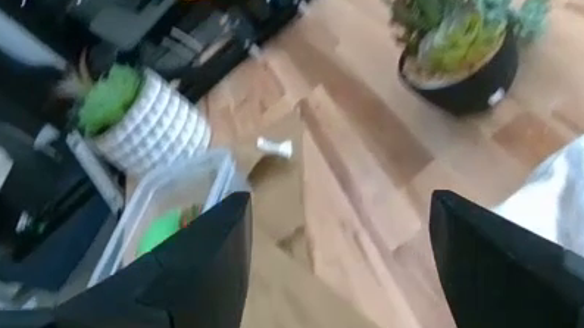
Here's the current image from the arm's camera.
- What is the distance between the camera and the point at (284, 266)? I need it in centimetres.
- 44.5 cm
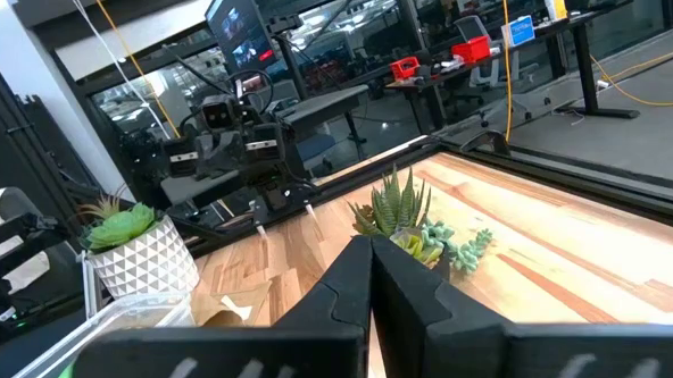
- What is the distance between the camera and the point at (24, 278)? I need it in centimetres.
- 153.2 cm
